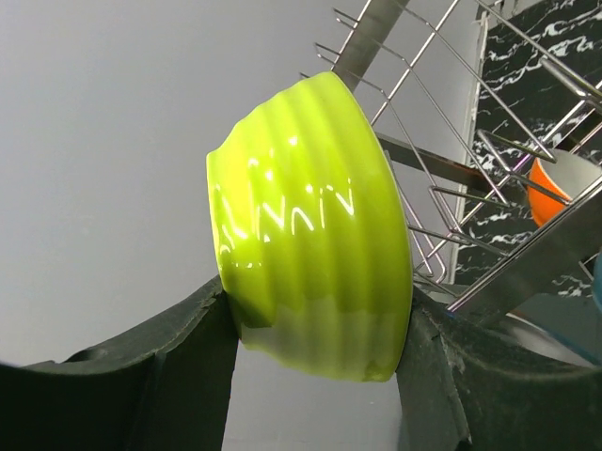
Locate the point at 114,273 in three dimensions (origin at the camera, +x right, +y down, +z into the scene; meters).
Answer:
(-0.219, 0.057, 0.487)

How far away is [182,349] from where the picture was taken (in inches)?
3.27

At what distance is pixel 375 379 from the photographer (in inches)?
5.00

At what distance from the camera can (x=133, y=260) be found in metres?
0.496

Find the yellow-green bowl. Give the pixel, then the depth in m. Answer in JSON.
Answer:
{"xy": [311, 225], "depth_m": 0.105}

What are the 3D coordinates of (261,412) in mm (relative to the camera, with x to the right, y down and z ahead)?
(-51, 250, 541)

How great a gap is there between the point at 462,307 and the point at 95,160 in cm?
45.8

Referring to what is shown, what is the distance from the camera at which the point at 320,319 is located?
0.113 m

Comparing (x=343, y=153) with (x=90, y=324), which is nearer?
(x=343, y=153)

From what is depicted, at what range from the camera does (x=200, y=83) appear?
54.0 centimetres

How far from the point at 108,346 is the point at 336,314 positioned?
0.056m

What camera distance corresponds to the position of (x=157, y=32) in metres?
0.524

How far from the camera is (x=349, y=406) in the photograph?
59.5 cm

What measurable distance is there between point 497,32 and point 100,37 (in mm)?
612

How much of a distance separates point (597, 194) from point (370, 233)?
8.3 cm

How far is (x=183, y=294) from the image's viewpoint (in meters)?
0.514

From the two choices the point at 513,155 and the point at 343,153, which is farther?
the point at 513,155
